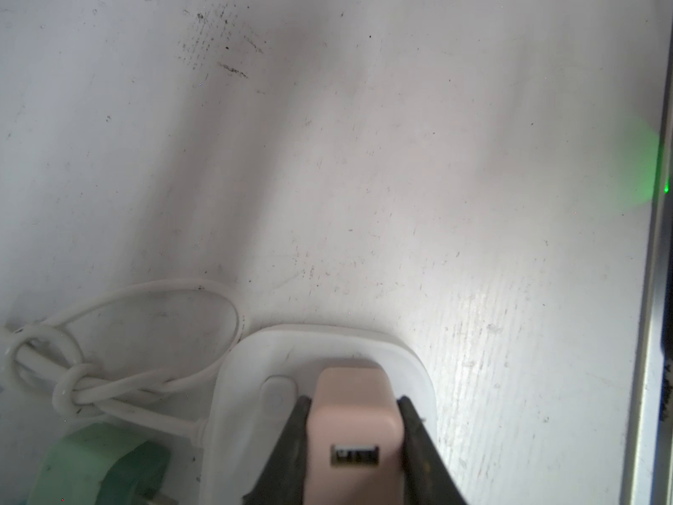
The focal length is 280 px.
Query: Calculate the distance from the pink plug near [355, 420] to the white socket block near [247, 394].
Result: 6.9 cm
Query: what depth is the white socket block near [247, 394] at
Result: 12.7 cm
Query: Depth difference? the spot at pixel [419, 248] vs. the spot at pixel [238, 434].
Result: 3.1 cm
